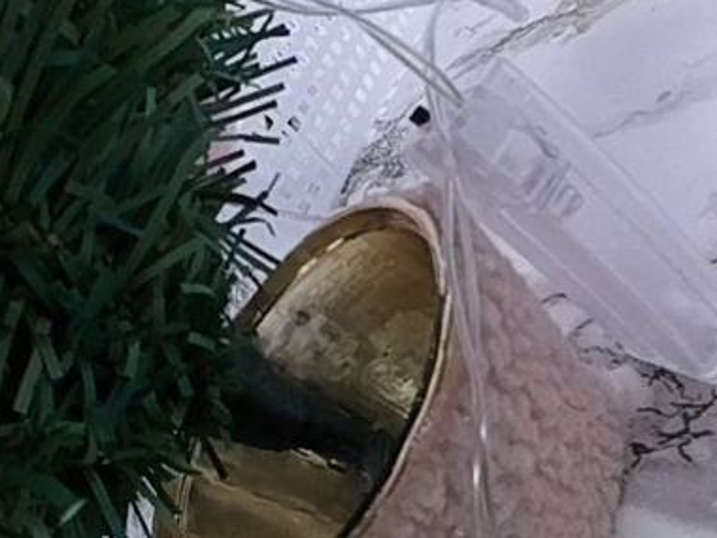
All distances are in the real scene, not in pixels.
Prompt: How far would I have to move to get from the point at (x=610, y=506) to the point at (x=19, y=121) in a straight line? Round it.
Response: 13 cm

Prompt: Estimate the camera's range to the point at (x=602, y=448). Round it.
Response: 13 cm

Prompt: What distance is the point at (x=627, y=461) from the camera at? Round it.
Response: 13 cm

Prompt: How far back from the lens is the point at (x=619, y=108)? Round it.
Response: 20 cm

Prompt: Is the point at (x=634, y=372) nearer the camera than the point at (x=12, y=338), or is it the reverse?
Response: The point at (x=12, y=338)

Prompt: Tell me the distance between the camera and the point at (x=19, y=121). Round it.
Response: 7 cm

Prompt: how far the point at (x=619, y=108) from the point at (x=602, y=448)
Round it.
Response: 12 cm

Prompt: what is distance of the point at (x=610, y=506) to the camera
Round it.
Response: 13 cm

